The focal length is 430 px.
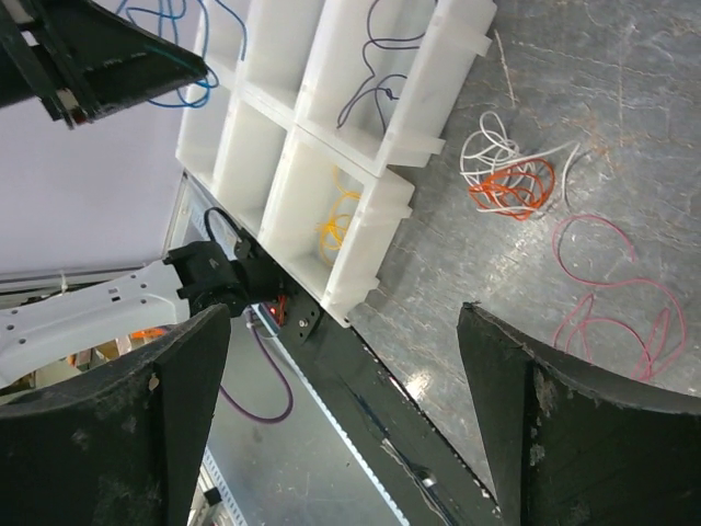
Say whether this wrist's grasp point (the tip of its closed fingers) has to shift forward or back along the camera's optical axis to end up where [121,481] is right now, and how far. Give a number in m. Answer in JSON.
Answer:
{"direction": "back", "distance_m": 0.072}

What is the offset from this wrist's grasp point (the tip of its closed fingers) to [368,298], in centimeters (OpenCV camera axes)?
(2.5, 2.2, 34.1)

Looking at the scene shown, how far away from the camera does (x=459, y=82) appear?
1.235 feet

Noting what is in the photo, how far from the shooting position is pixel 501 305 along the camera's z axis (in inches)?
14.97

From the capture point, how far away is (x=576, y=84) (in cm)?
32.1

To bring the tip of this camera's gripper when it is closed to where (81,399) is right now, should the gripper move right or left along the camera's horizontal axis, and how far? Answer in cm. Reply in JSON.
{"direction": "left", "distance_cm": 4.3}

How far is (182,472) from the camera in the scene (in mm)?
106

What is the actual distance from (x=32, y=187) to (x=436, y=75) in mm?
607

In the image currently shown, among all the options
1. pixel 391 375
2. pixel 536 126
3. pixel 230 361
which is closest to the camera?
pixel 536 126

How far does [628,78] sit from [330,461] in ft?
1.71

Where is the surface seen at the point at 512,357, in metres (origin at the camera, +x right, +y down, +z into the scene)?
(0.039, 0.023, 0.102)

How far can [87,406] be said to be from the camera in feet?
0.23

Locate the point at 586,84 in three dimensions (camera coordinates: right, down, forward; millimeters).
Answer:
(178, -133, 316)

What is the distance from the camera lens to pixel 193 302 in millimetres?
469

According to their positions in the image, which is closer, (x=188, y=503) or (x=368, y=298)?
(x=188, y=503)

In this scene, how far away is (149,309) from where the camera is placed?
44.6cm

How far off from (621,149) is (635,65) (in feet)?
0.19

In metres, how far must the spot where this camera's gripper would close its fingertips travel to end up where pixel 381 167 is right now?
0.23

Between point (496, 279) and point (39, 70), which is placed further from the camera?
point (496, 279)

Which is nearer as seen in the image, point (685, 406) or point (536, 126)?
point (685, 406)

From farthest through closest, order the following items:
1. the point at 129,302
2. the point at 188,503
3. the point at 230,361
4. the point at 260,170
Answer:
the point at 230,361
the point at 260,170
the point at 129,302
the point at 188,503

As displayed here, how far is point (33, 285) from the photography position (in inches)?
27.38

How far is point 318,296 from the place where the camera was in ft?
1.60

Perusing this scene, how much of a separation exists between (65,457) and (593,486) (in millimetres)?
83

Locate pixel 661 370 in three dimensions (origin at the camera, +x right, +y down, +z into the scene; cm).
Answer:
(22.3, 7.6, 30.2)

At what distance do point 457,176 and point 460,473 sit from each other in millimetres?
293

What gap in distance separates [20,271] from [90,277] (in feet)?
0.33
